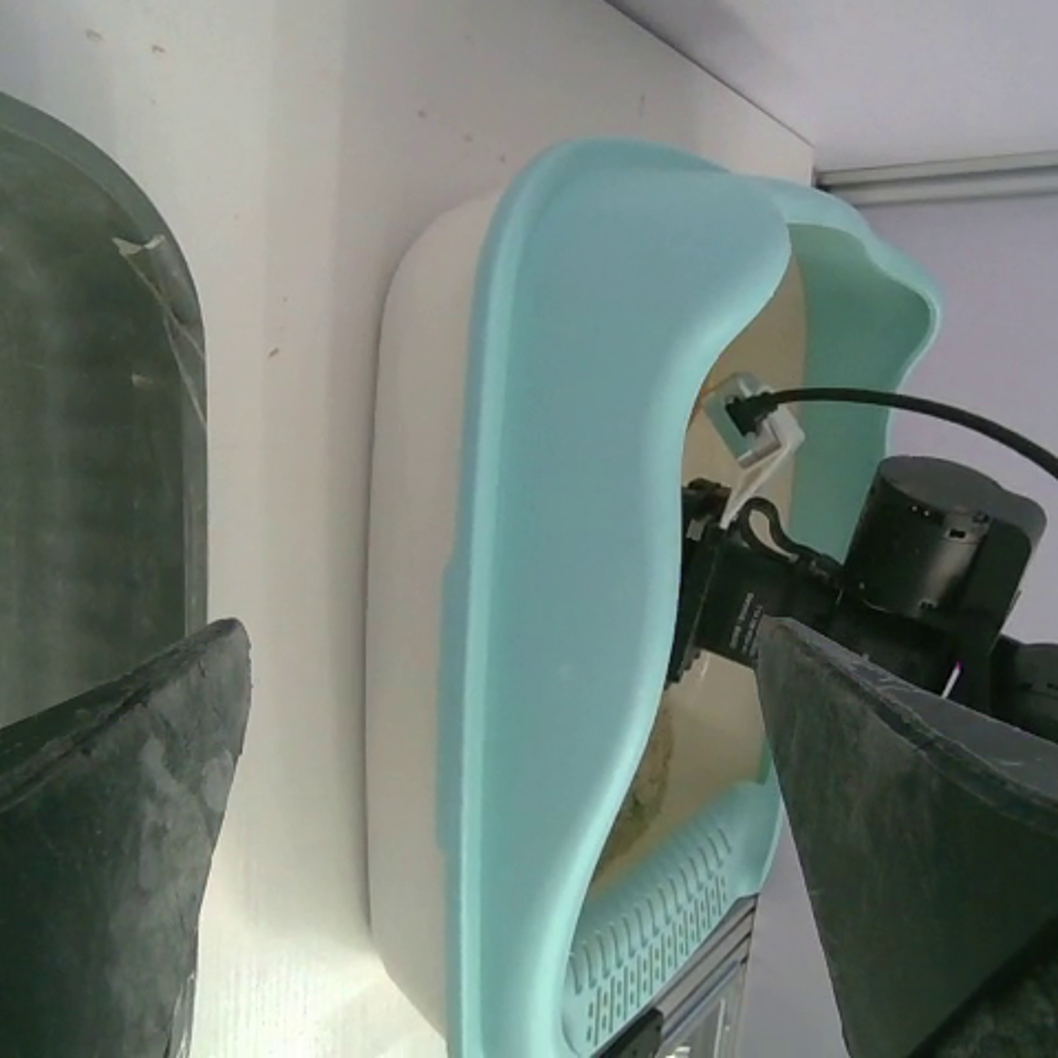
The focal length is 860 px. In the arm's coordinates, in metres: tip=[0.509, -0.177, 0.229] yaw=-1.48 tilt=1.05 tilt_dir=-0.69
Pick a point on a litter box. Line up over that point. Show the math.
Litter box: at (596, 508)
Where the gripper would land: (8, 506)
Gap right in the picture ≈ 0.150 m
Gap up in the picture ≈ -0.009 m
Picture right, in the arm's axes = (cos(yaw), sin(yaw)) = (cos(-1.48), sin(-1.48)) = (0.091, -0.996)
Picture up, in the arm's axes = (-sin(yaw), cos(yaw)) = (0.996, 0.091)
Move = gap right × picture right + gap up × picture up = 0.150 × (0.091, -0.996) + (-0.009) × (0.996, 0.091) = (0.005, -0.150) m
New position = tip + move = (0.509, -0.177) + (0.005, -0.150) = (0.514, -0.327) m
Distance to move = √(0.005² + (-0.150)²) = 0.150 m
Already lined up (within 0.02 m)? 0.150 ≥ 0.02, so no
